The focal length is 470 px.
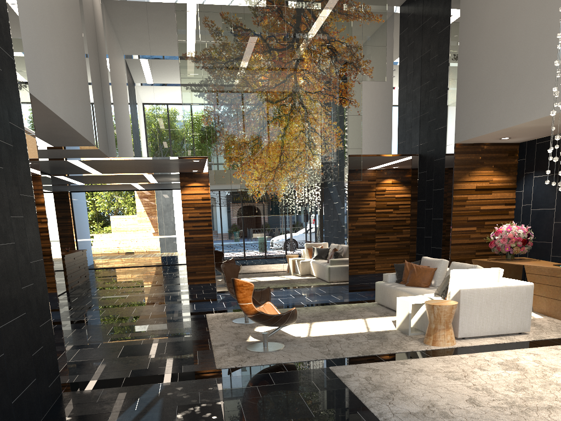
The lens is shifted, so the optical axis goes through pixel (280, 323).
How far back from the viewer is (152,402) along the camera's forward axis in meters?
4.30

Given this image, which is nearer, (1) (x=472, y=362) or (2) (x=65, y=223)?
(1) (x=472, y=362)

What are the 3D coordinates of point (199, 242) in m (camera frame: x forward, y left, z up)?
(12.18, 2.08, 2.11)

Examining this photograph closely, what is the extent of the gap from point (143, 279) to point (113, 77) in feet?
20.4

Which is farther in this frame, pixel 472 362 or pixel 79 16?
pixel 79 16

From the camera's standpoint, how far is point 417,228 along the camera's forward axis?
10.1m

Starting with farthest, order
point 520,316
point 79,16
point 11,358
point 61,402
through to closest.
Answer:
1. point 79,16
2. point 520,316
3. point 61,402
4. point 11,358

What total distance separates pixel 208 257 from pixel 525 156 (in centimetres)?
746

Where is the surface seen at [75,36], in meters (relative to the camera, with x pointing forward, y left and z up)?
(6.52, 2.83, 3.97)

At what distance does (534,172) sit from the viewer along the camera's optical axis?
837cm

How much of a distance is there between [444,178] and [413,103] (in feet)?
6.16

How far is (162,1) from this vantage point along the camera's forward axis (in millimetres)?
8354

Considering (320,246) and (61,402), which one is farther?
(320,246)

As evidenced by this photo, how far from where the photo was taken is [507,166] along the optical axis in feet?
28.7

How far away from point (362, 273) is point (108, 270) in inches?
365

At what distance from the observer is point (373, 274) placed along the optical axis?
43.0ft

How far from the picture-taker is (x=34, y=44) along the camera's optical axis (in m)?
4.59

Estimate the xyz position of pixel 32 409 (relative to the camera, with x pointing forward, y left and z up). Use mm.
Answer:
(3802, 1995, -685)

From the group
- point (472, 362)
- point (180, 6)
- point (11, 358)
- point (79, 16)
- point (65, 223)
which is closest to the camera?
point (11, 358)

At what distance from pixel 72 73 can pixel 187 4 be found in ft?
8.74

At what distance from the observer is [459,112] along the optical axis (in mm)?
8247

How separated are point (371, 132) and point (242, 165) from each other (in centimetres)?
298

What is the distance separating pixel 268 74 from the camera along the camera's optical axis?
26.5 ft
